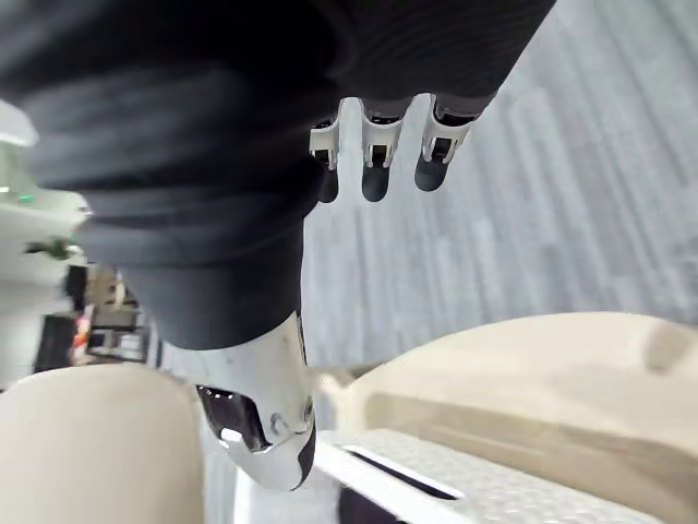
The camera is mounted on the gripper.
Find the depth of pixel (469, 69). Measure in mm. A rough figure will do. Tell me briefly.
It's about 75mm away.

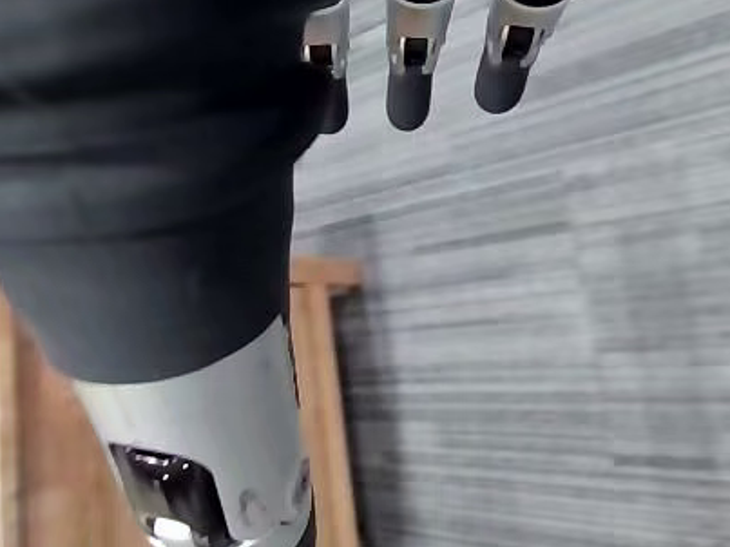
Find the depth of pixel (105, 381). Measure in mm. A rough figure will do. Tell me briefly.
It's about 67mm away.

